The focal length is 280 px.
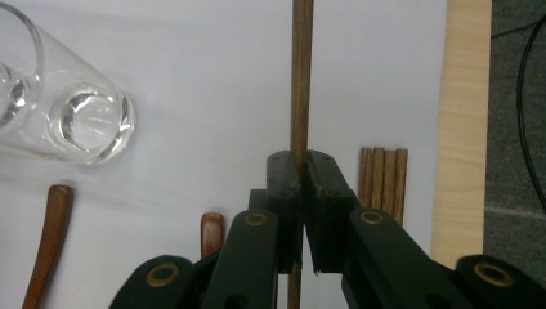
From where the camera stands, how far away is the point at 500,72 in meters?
0.91

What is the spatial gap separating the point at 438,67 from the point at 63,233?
288 mm

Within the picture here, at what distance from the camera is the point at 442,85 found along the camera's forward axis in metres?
0.21

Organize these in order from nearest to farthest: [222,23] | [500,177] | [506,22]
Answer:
[222,23] < [500,177] < [506,22]

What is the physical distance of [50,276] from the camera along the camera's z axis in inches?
7.55

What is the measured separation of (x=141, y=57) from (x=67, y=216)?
0.422ft

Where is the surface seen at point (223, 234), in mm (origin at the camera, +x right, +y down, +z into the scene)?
(-33, 53, 185)

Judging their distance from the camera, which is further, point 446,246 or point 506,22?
point 506,22

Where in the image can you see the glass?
(77, 119)

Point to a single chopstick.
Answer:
(300, 77)

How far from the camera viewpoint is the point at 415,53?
0.20 m

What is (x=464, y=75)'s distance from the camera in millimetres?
209

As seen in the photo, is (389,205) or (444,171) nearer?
(389,205)

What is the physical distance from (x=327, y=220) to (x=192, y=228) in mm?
140

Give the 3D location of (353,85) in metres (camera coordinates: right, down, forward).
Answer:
(0.057, -0.049, 0.198)

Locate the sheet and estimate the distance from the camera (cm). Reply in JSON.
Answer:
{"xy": [193, 77], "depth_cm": 20.9}

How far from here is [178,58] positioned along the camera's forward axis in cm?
21.3

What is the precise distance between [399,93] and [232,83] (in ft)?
0.39

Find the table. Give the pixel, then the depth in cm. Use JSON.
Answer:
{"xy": [462, 129], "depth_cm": 20.3}

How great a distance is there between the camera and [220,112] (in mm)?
202

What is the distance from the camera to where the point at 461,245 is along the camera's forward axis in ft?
0.63
